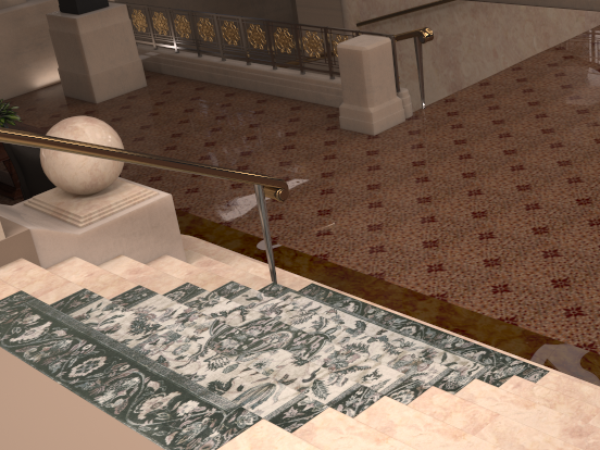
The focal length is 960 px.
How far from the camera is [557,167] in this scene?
7.66 metres

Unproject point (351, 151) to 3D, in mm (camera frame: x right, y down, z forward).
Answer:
(467, -656, 8643)

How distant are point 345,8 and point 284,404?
1220cm

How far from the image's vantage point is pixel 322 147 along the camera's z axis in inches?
348

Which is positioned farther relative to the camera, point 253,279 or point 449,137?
point 449,137

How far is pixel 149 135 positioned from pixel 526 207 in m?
4.31

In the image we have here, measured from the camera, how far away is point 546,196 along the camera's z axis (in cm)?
720

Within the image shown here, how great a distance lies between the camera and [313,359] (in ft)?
14.8

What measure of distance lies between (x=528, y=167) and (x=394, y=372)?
3887 millimetres

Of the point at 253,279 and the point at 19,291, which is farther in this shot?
the point at 253,279

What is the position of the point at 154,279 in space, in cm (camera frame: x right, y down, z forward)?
(-83, 32, 553)

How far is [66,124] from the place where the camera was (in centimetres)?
591

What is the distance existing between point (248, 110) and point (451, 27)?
481 cm

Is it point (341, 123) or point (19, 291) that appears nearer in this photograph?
point (19, 291)

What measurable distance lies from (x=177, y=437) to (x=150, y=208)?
8.91 feet

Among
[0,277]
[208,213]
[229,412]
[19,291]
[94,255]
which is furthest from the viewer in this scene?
[208,213]

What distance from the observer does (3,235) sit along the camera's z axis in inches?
211

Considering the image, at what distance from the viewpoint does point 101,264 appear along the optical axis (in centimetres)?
582

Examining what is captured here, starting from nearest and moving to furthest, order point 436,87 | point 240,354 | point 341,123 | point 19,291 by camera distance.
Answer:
1. point 240,354
2. point 19,291
3. point 341,123
4. point 436,87

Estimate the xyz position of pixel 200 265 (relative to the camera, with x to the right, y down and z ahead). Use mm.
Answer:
(-641, 267, 6259)

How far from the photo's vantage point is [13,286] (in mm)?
4809

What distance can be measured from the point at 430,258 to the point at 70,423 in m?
3.44

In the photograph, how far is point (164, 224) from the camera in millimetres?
6083
